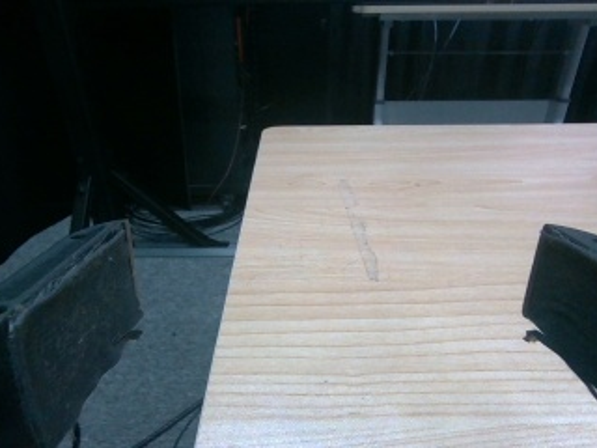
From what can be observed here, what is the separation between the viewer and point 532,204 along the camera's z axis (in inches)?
13.58

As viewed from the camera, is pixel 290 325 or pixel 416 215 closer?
pixel 290 325

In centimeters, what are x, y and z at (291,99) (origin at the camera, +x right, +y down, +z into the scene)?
(-2.4, -44.2, 143.6)

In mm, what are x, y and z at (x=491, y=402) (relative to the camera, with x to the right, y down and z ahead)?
(87, 81, 183)

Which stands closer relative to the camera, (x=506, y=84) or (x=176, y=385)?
(x=176, y=385)

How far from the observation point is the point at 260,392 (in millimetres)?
187

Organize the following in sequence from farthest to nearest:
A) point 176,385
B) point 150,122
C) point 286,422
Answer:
point 150,122
point 176,385
point 286,422

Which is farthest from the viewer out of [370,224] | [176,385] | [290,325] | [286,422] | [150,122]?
[150,122]

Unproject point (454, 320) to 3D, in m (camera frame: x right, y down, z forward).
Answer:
(0.087, 0.054, 0.228)

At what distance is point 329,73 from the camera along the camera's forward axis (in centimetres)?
140.2

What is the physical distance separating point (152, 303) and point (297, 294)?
0.940m

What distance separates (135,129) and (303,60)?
2.050 ft

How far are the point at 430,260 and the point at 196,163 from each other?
52.63 inches

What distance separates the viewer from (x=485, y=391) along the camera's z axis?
18.8cm

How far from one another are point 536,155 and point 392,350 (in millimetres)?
340

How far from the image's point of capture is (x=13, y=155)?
108.0 cm

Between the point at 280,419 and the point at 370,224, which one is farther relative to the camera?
the point at 370,224

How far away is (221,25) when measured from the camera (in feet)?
4.242

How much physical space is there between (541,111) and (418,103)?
1.371 ft

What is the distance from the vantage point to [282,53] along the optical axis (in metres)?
1.371

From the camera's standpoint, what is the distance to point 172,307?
1.080 metres

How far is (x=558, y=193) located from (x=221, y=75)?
1218 mm

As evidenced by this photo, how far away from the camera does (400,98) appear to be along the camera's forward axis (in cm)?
144.7
